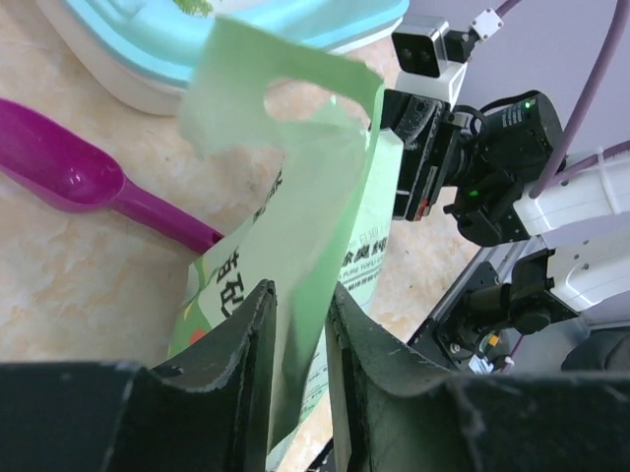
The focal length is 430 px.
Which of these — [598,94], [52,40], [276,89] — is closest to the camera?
[52,40]

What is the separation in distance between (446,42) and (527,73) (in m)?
0.481

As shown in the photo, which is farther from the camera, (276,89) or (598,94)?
(598,94)

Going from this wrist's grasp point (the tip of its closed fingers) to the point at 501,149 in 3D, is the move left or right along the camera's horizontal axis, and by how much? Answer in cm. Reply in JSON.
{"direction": "right", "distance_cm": 17.0}

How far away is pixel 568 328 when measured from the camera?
0.799 meters

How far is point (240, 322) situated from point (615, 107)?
781 millimetres

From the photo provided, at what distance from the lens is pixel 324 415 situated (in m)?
0.441

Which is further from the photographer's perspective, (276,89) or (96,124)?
(276,89)

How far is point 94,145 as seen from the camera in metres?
0.378

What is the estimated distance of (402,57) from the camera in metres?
0.359

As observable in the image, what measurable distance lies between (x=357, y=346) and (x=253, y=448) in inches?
1.62

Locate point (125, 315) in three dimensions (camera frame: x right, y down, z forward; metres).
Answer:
(-0.161, 0.067, 0.353)

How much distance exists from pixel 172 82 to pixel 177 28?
0.130ft

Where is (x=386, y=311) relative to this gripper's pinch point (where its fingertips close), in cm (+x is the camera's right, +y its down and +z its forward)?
(9.4, 7.5, 39.0)

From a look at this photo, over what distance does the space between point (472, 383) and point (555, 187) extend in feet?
1.366

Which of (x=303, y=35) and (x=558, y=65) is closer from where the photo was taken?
(x=303, y=35)

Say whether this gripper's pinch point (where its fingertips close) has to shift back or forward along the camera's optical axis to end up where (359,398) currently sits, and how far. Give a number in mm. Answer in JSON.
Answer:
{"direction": "back", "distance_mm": 64}

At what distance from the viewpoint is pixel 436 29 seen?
12.79 inches

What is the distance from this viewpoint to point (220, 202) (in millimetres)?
440

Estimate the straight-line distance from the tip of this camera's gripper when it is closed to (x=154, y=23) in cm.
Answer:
26.0

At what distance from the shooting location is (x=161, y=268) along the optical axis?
0.383 meters

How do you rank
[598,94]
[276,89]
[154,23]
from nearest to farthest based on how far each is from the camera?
1. [154,23]
2. [276,89]
3. [598,94]

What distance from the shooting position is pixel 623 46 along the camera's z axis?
2.073 ft

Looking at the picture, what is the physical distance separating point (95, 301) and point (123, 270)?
0.112ft

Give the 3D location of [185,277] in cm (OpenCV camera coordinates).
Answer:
(-12.2, 3.9, 39.4)

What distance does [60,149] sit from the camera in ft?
1.086

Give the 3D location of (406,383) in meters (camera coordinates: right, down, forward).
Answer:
(0.013, 0.022, 0.063)
